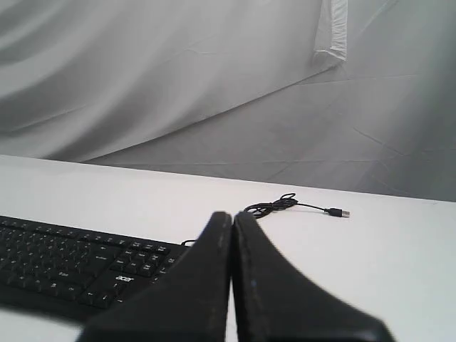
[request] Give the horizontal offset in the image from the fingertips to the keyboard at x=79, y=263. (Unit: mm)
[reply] left: 183 mm
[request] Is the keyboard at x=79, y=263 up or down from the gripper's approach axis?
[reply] down
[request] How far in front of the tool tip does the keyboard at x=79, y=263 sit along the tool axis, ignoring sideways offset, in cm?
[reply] 26.7 cm
